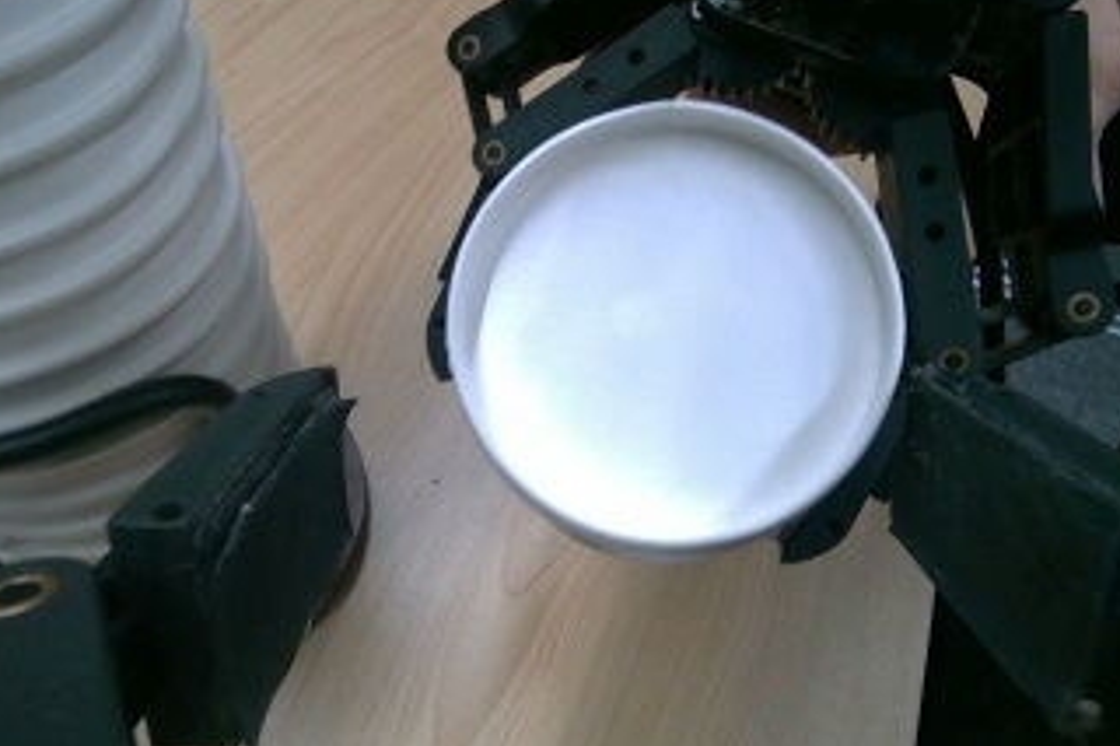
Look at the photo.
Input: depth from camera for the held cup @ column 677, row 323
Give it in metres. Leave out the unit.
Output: 0.107
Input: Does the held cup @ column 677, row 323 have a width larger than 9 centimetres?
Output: Nope
